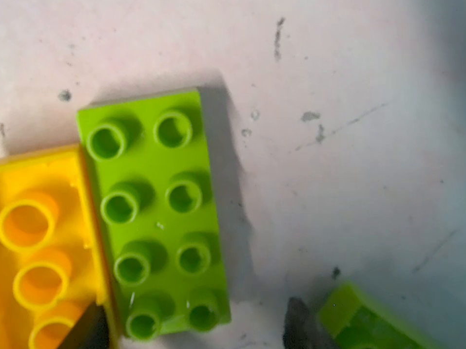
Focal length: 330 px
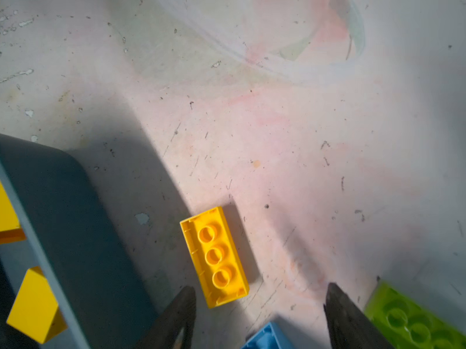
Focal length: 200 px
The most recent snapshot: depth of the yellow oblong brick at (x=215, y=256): 0.15m
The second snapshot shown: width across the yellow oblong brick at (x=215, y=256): 0.03m
